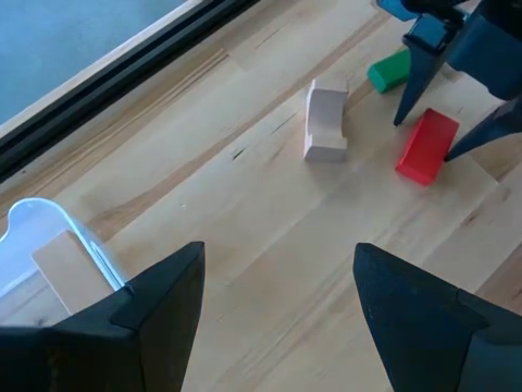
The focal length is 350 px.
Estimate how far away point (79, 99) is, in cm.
29.9
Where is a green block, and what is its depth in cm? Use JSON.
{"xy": [389, 71], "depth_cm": 31.4}
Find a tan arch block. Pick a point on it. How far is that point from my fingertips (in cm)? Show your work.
Where the fingertips would meet: at (286, 261), depth ≈ 11.0 cm
Tan arch block: at (325, 120), depth ≈ 30.3 cm
Forward = object depth - fingertip depth = 30.3 - 11.0 = 19.3 cm
Right of the fingertips ≈ 5.2 cm
Down from the fingertips ≈ -8.7 cm
Total distance = √(forward² + right² + down²) = √(19.3² + 5.2² + (-8.7)²) = 21.8 cm
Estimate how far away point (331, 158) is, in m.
0.296
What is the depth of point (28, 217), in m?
0.219
